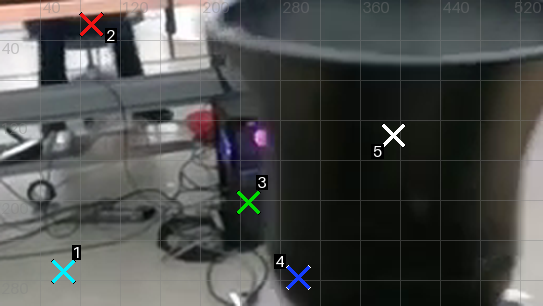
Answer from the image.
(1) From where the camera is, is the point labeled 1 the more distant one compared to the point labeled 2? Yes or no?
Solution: no
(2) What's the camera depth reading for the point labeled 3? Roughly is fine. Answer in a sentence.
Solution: The camera is 8 feet from the point labeled 3.
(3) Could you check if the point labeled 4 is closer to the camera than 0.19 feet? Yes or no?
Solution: no
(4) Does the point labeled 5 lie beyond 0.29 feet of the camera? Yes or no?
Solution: no
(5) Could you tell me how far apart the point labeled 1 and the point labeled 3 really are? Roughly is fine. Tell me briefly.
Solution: Straight line: 2 feet.
